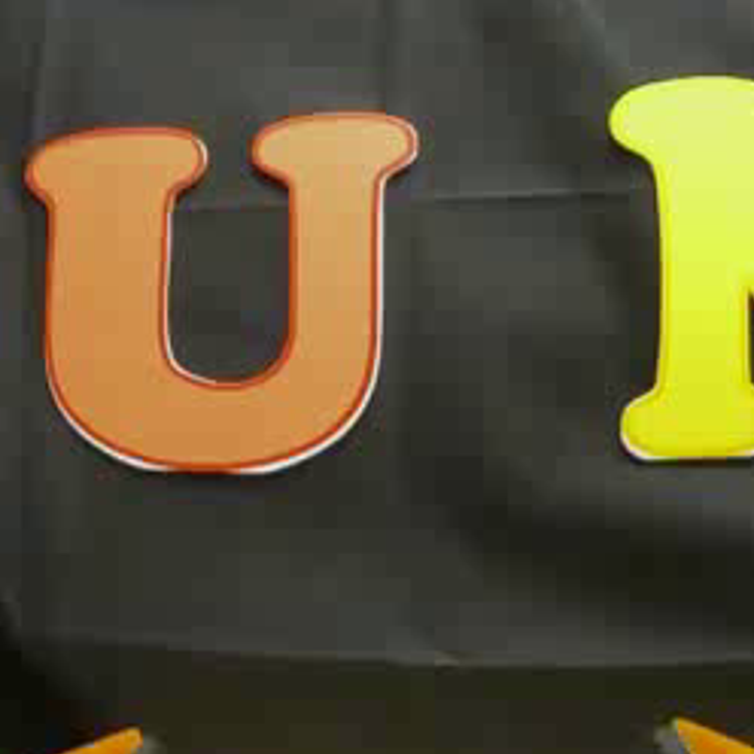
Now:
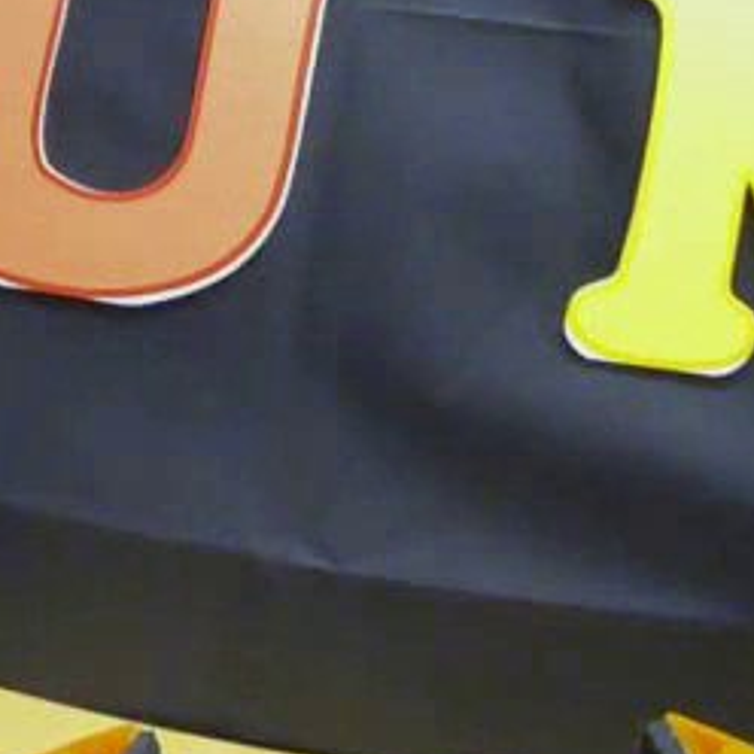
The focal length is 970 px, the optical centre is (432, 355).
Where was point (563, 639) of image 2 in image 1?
[681, 693]
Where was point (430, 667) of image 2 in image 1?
[570, 739]
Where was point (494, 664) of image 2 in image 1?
[625, 727]
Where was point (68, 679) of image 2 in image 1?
out of view
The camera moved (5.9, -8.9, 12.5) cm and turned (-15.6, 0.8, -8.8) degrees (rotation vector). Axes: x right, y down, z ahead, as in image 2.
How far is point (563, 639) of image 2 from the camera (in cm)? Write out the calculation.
Same point in image 1: (681, 693)
Lens distortion: too large to triangulate
Depth by eye ~ 60.1 cm
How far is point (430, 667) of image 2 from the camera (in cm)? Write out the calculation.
Same point in image 1: (570, 739)
Lens distortion: too large to triangulate
Depth by eye ~ 61.6 cm
